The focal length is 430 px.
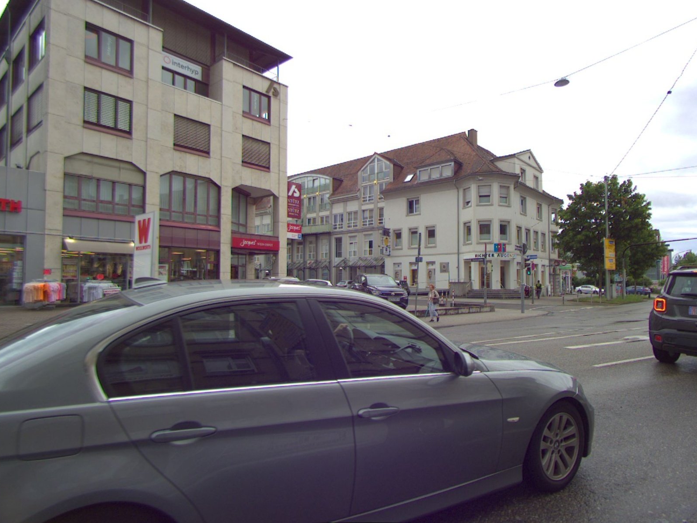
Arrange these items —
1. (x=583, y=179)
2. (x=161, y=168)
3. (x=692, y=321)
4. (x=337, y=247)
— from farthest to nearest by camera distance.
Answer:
(x=337, y=247)
(x=583, y=179)
(x=161, y=168)
(x=692, y=321)

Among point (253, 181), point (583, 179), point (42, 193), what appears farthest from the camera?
point (583, 179)

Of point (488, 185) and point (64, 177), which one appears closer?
point (64, 177)

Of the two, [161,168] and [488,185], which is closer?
[161,168]

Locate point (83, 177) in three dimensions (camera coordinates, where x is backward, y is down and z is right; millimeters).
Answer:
(-21048, -3839, -12612)

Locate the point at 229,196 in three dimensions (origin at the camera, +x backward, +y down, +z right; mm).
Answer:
(-26239, -3739, -7149)

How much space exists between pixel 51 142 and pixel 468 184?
3201 cm

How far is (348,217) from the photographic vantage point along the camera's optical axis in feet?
175

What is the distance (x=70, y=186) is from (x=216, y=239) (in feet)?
24.6

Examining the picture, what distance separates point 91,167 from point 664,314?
23024 millimetres

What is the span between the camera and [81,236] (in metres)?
20.5

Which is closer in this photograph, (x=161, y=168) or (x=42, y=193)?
(x=42, y=193)

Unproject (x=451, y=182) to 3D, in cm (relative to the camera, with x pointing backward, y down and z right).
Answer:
(-4217, -752, 1029)

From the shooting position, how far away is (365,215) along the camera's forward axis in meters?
51.4

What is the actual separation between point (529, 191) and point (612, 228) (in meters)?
11.0

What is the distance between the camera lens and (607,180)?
36.5 meters

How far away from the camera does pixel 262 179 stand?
28075 millimetres

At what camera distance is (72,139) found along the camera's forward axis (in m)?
20.3

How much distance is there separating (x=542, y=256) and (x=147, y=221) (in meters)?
45.4

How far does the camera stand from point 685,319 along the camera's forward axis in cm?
658

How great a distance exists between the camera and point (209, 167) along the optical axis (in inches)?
997

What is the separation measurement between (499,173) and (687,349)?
34.8 metres

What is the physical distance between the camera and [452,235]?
42011 mm
